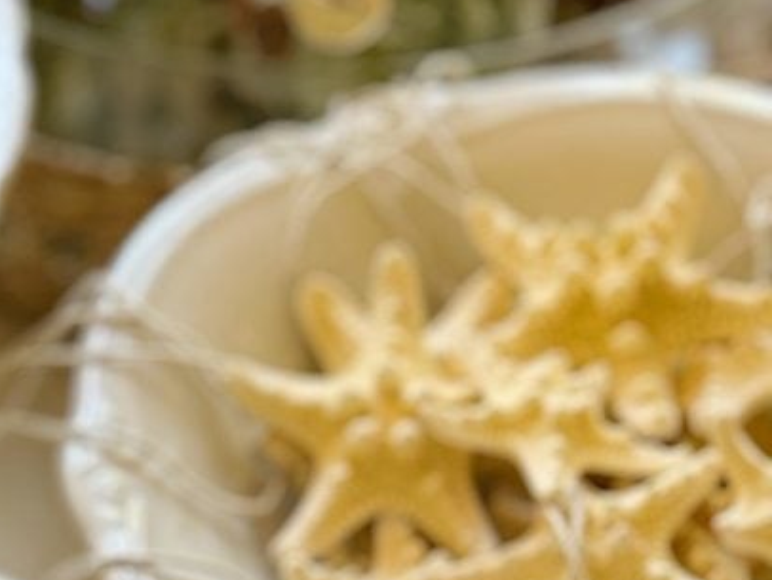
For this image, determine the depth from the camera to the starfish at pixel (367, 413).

It's roughly 97.9 cm from the lens.

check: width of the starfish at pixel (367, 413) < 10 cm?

yes

